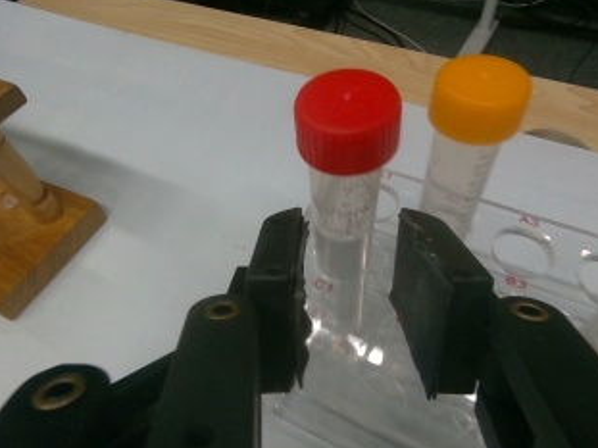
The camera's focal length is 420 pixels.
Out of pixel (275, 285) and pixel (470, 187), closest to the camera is pixel (275, 285).
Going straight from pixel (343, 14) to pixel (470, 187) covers 167.9 cm.
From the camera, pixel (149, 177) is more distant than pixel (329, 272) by 15.7 cm.
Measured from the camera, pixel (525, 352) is 5.8 cm away.
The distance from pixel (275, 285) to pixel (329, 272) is 2.4 cm.
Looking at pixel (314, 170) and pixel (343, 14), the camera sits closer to pixel (314, 170).
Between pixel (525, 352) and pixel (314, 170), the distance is 5.0 cm.
